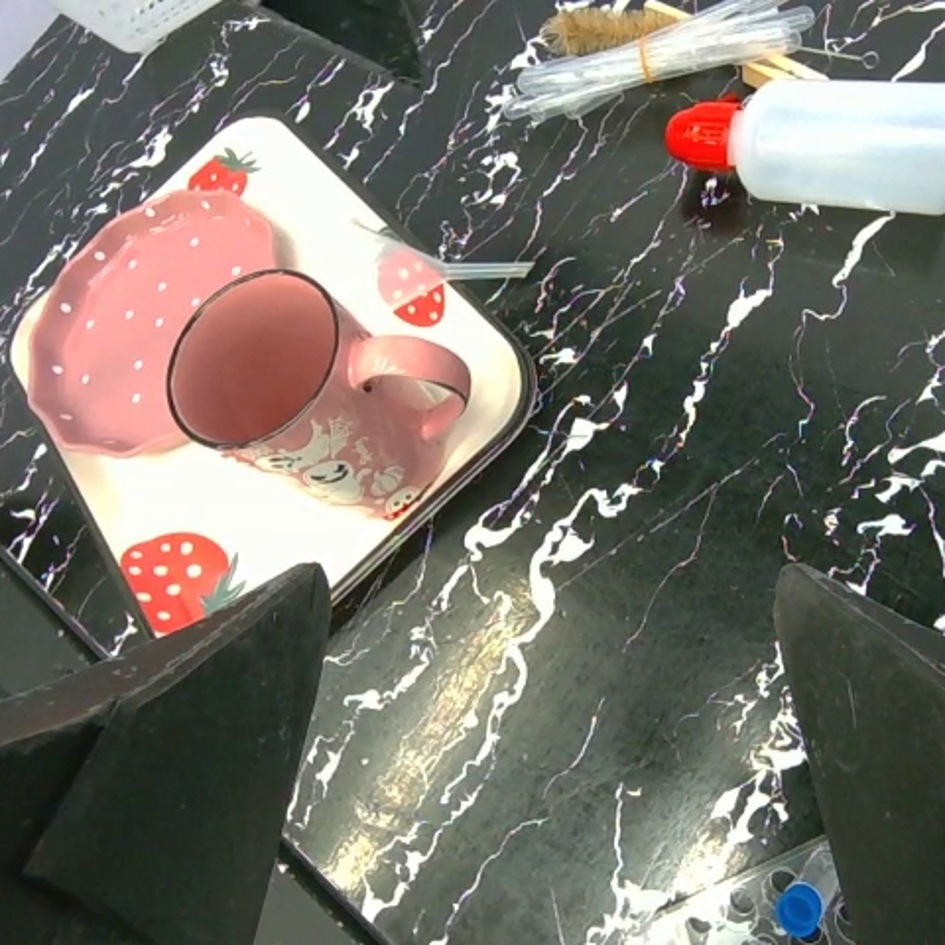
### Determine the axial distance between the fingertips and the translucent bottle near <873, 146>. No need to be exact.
Something like 0.27 metres.

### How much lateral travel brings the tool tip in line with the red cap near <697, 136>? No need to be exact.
Roughly 0.08 metres to the right.

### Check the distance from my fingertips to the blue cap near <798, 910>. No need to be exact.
Looks like 0.16 metres.

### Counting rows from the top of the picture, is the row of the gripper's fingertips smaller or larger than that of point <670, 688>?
The row number is smaller for the gripper's fingertips.

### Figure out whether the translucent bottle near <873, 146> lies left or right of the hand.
Right, judging by the image.

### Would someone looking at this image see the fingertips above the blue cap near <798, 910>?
Yes.

